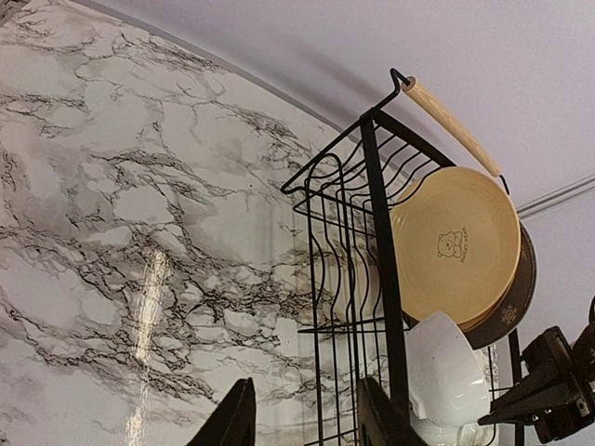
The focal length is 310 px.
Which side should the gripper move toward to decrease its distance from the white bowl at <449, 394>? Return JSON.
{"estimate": "right"}
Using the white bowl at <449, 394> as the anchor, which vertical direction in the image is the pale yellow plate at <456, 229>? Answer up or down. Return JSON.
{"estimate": "up"}
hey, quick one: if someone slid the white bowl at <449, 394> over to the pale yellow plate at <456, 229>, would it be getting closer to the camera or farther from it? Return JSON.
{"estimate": "farther"}
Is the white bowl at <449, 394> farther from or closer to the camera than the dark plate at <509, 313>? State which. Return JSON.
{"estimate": "closer"}
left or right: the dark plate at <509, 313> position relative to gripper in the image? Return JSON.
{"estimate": "right"}
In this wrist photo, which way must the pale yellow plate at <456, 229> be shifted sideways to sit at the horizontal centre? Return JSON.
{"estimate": "left"}
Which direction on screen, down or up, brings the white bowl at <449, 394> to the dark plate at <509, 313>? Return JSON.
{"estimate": "up"}
